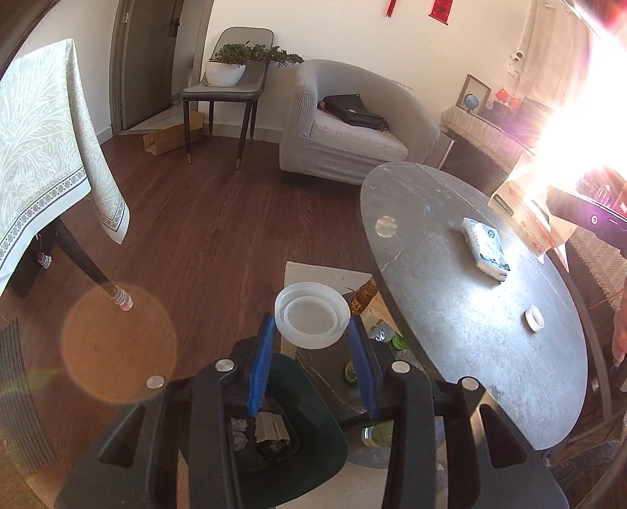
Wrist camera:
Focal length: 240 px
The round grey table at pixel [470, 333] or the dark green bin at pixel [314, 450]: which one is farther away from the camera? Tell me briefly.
The dark green bin is the farther one.
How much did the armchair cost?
Can't tell from the photo
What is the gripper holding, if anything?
A round, white plastic lid or shallow bowl
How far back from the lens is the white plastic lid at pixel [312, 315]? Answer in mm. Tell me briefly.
I'd say 126 mm.
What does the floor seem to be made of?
Reddish-brown wood or wood-look planks
